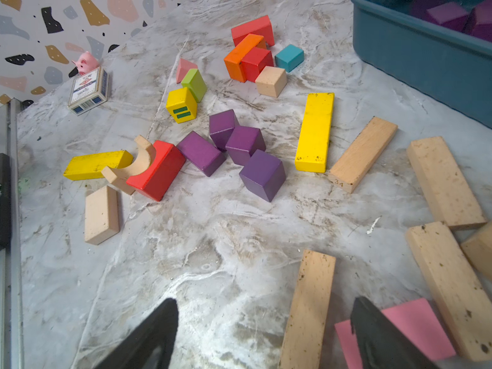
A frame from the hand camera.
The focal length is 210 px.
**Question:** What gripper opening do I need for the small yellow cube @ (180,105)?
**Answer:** Approximately 0.039 m.

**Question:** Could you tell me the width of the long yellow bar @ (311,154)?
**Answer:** Close to 0.029 m.

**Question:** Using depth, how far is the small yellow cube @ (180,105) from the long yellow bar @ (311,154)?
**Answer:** approx 0.183 m

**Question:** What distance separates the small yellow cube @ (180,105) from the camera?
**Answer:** Roughly 0.274 m.

